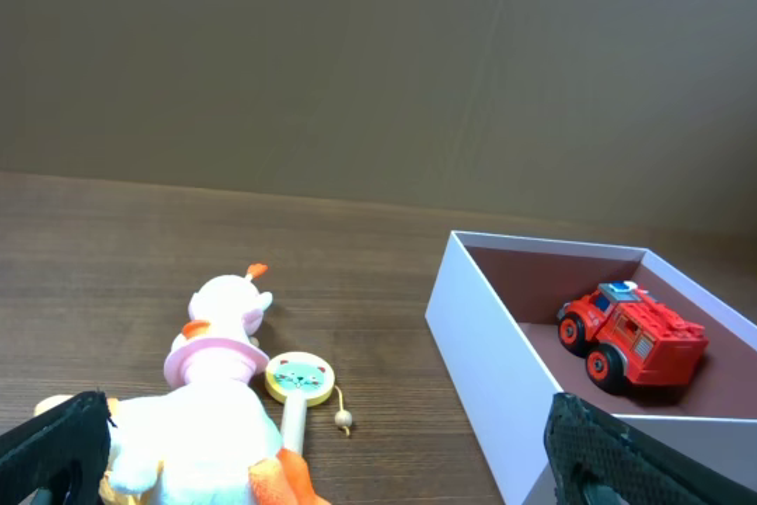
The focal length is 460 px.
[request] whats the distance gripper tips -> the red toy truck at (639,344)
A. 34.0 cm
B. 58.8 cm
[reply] A. 34.0 cm
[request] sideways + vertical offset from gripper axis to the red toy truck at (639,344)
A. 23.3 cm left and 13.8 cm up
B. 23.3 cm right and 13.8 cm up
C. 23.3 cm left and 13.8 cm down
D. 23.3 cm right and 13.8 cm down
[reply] D. 23.3 cm right and 13.8 cm down
